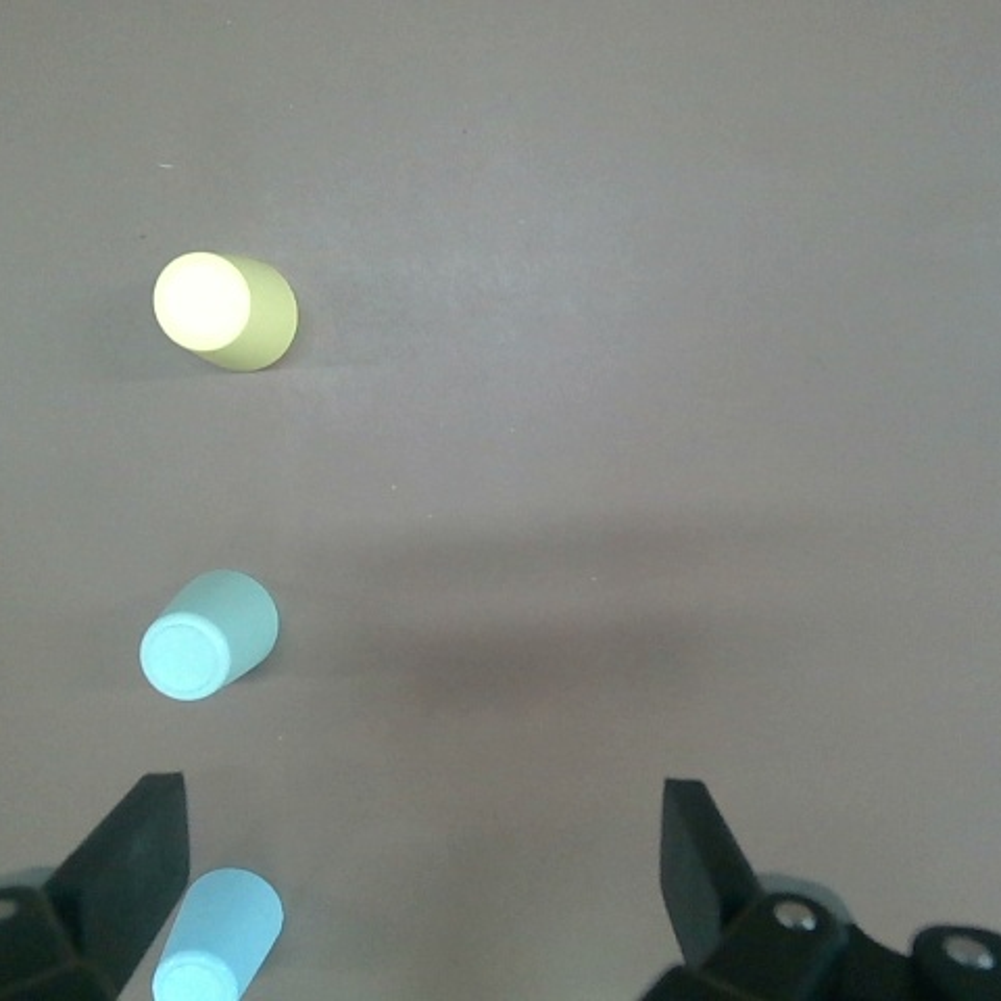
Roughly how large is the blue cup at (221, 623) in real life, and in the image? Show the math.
Actual size ≈ 9.6 cm
Edges: (158, 687), (260, 586)
Apparent size = √((260 − 158)² + (687 − 586)²) = 144 px
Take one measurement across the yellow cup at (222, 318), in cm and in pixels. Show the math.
Actual size ≈ 6.3 cm
Edges: (211, 360), (240, 257)
Apparent size = √((240 − 211)² + (360 − 257)²) = 107 px
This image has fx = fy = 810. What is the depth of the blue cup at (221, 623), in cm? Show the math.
Distance = focal length × actual size / apparent size = 810 × 9.6 / 144 = 54.0 cm
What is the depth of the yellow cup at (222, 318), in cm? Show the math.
Distance = focal length × actual size / apparent size = 810 × 6.3 / 107 = 47.7 cm
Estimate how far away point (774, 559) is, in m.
0.572
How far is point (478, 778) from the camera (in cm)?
59.3
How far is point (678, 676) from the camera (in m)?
0.583
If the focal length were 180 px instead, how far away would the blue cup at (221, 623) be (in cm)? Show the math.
Distance = focal length × actual size / apparent size = 180 × 9.6 / 144 = 12.0 cm
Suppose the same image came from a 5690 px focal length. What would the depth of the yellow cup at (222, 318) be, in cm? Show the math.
Distance = focal length × actual size / apparent size = 5690 × 6.3 / 107 = 335.0 cm
